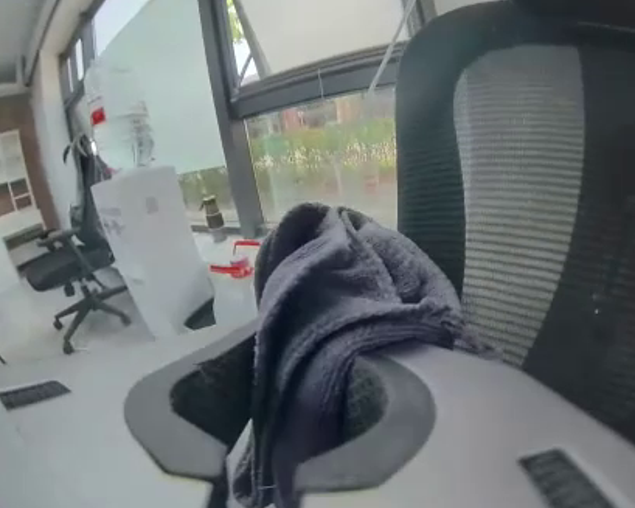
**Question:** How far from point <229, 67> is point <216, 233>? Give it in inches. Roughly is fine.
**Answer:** Just about 35 inches.

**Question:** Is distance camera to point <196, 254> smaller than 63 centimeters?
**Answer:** no

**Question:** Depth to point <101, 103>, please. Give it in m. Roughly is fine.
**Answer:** Its depth is about 0.55 meters.

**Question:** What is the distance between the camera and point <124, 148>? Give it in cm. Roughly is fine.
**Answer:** Looks like 69 centimeters.

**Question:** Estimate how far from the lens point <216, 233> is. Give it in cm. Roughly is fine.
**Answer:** 127 centimeters from the camera.

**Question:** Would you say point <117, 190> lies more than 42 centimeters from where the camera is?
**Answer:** yes

